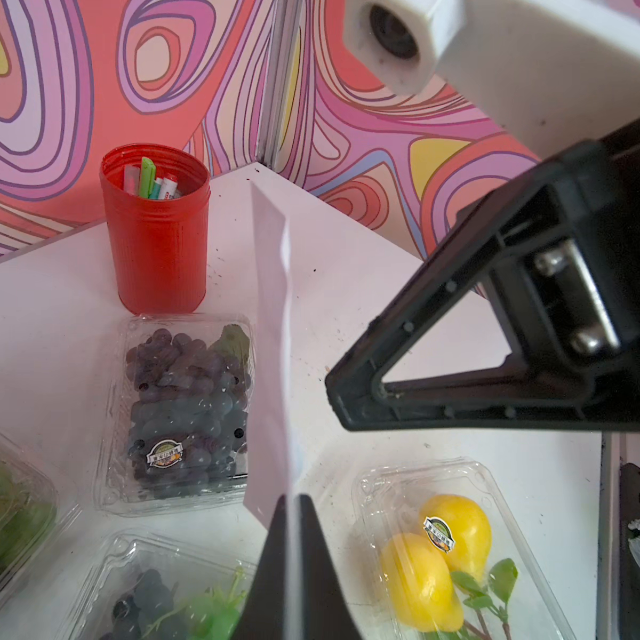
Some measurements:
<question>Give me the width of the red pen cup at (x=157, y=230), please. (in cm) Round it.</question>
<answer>It measures about 10 cm.</answer>
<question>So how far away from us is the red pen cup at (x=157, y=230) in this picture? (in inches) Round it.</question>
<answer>Roughly 14 in.</answer>
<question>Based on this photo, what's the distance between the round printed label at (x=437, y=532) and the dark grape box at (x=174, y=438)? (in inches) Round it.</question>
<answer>Around 8 in.</answer>
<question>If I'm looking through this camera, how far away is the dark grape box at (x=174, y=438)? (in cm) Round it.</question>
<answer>About 28 cm from the camera.</answer>
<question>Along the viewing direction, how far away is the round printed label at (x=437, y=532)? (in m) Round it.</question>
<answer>0.28 m, roughly.</answer>
